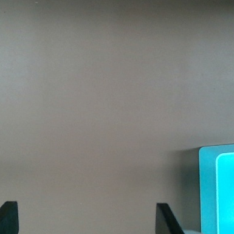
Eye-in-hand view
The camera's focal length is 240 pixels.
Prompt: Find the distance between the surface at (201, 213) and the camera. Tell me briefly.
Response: Looks like 556 millimeters.

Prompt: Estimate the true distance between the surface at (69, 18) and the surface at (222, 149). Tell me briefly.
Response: Close to 420 millimeters.

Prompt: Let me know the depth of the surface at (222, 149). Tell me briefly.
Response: Roughly 490 millimeters from the viewpoint.

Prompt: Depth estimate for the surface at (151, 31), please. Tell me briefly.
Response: Maybe 510 millimeters.

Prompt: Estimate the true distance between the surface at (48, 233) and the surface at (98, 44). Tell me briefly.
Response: Estimated: 447 millimeters.

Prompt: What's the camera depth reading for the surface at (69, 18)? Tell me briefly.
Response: About 494 millimeters.

